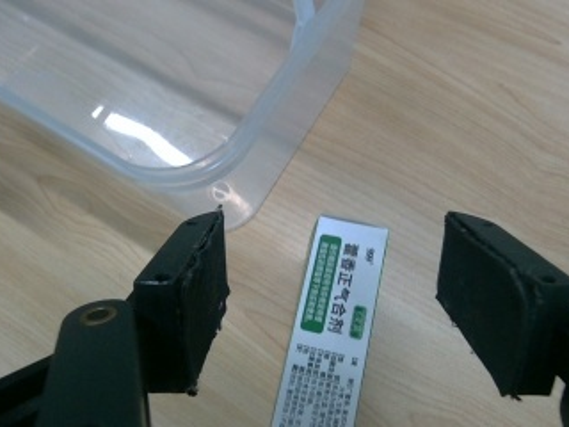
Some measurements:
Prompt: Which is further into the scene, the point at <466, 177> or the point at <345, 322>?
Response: the point at <466, 177>

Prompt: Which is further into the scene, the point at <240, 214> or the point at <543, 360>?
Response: the point at <240, 214>

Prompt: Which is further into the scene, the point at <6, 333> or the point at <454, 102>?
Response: the point at <454, 102>

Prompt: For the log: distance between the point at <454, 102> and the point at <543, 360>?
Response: 237 mm

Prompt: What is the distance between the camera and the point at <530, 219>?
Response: 240 mm

